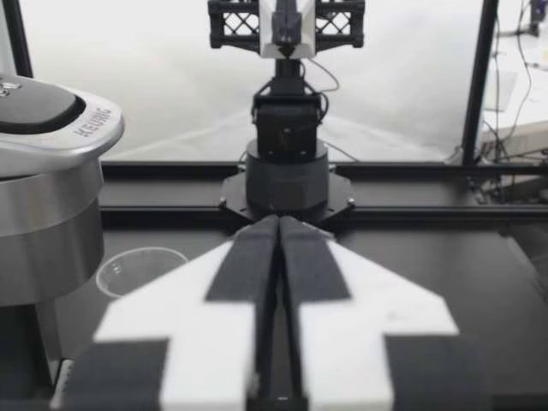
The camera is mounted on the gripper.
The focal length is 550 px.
Q1. the depth at pixel [528, 51] (inches)?
A1. Roughly 53.0 in

Q2. the depth at pixel [532, 77] (inches)?
A2. Roughly 53.3 in

Q3. the depth at pixel [196, 68] (inches)?
A3. Roughly 37.4 in

Q4. the depth at pixel [127, 32] (inches)?
A4. Roughly 36.3 in

Q5. the depth at pixel [131, 181] (inches)?
A5. Roughly 37.0 in

Q6. the depth at pixel [128, 73] (inches)?
A6. Roughly 37.5 in

